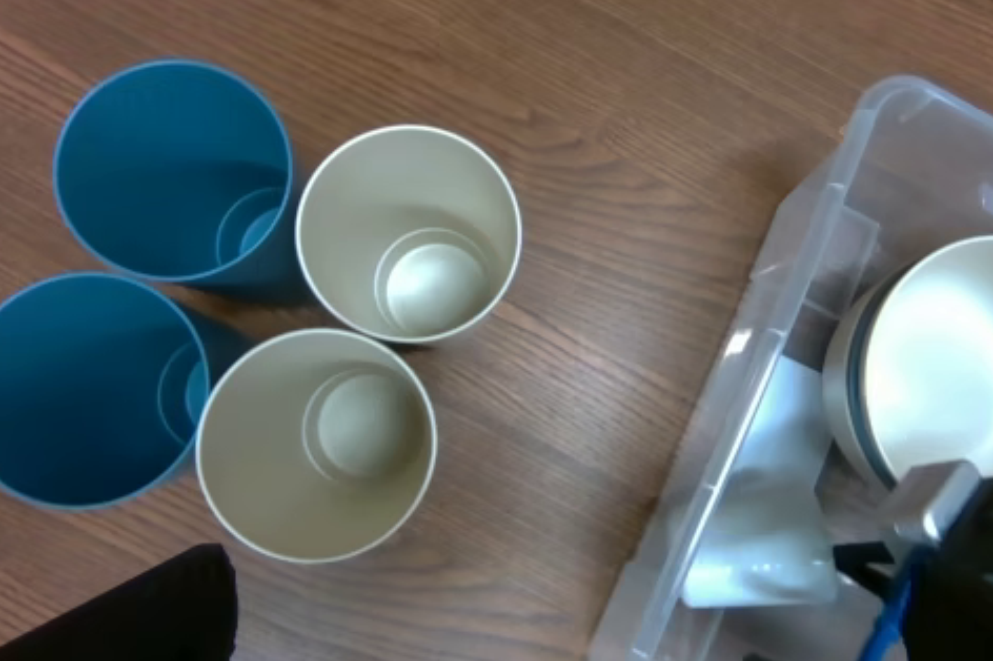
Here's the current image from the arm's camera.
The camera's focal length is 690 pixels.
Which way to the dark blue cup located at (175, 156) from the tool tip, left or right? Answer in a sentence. I'd say left.
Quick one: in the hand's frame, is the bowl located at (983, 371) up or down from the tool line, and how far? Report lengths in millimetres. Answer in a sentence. The up/down move of the end effector in its own frame that lines it up with the bowl located at (983, 371) is 145 millimeters down.
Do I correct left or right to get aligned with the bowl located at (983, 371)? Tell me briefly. My answer: right.
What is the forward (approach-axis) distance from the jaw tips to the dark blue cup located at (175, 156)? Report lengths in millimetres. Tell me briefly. Something like 265 millimeters.
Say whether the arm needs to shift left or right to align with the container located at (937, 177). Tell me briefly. Right for the container.
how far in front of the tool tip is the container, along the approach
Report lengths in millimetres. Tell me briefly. 335 millimeters.
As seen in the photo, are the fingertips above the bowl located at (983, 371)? No.
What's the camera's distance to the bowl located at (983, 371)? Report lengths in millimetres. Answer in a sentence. The bowl located at (983, 371) sits about 450 millimeters away.
